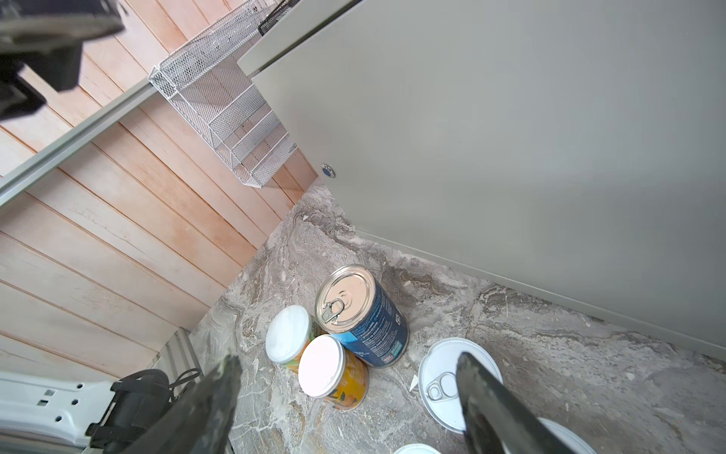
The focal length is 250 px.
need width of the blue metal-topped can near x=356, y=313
Just about 7.4 cm.

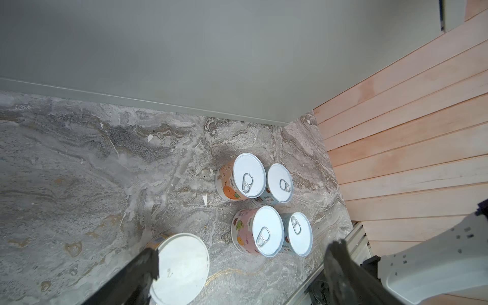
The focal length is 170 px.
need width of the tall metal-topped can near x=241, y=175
Just about 9.5 cm.

